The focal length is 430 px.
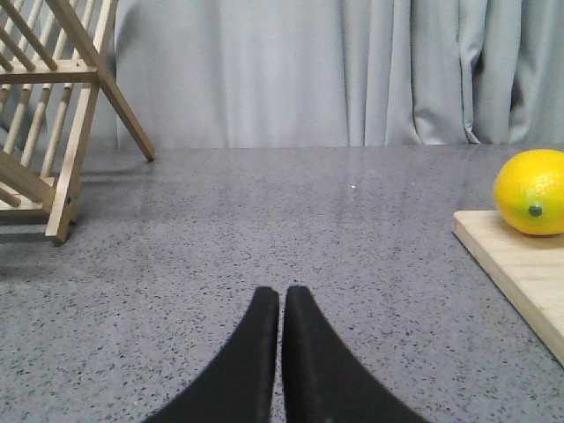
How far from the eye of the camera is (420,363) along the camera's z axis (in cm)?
24.0

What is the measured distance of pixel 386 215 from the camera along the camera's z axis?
0.435m

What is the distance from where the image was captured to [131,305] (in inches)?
11.75

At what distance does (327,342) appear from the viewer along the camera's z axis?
0.085m

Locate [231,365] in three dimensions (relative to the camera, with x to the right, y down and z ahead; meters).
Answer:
(-0.009, 0.030, 0.077)

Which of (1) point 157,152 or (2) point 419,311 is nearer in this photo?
(2) point 419,311

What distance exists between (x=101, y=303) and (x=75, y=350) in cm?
4.7

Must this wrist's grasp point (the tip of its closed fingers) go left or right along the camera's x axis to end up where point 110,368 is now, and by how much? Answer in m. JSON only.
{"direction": "left", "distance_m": 0.095}

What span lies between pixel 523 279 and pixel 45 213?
380 mm

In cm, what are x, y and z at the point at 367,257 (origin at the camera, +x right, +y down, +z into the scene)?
(6.8, 5.2, 35.2)

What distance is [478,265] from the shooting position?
1.104 ft

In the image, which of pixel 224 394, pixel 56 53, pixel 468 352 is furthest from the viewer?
pixel 56 53

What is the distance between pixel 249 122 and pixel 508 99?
40.1 cm

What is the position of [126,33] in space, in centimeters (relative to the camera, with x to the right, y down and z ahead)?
(-22.8, -23.5, 64.1)

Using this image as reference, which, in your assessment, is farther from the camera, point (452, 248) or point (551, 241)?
point (452, 248)

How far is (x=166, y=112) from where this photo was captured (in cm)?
69.3

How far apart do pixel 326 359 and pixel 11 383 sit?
0.228 m

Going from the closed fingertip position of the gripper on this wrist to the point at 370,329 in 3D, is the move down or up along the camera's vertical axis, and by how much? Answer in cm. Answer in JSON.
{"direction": "down", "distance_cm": 5.0}

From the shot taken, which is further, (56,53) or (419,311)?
(56,53)

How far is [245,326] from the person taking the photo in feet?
0.296

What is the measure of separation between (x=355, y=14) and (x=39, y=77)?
0.435m

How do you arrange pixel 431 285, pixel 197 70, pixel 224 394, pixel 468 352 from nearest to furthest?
pixel 224 394
pixel 468 352
pixel 431 285
pixel 197 70

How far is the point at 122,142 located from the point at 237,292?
18.99 inches

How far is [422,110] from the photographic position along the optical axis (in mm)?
695

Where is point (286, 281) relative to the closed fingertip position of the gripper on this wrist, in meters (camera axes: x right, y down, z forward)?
(0.004, 0.032, 0.205)

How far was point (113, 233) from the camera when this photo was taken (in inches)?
16.08

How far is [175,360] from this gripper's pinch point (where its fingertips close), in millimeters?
156
